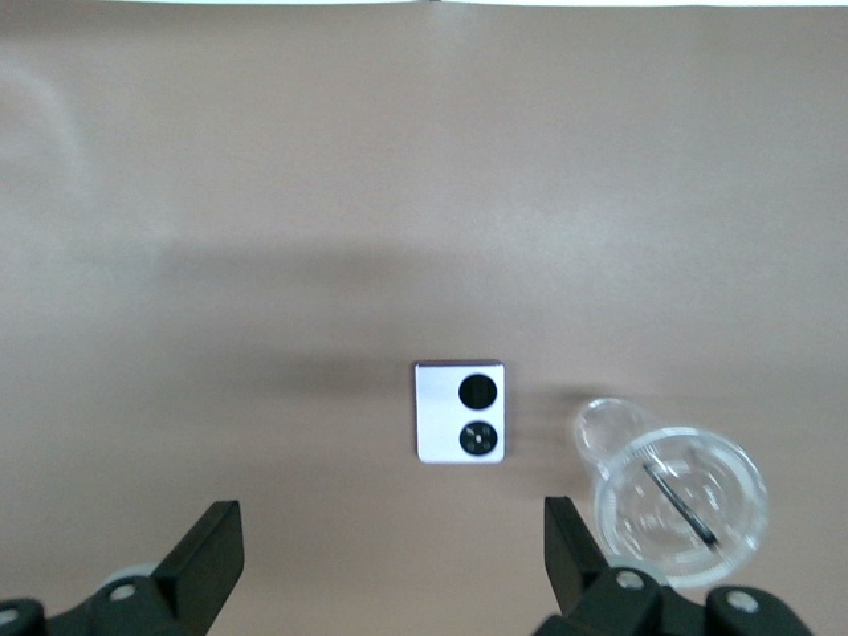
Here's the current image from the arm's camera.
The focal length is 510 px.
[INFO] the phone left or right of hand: Right
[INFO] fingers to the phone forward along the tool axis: 0.266 m
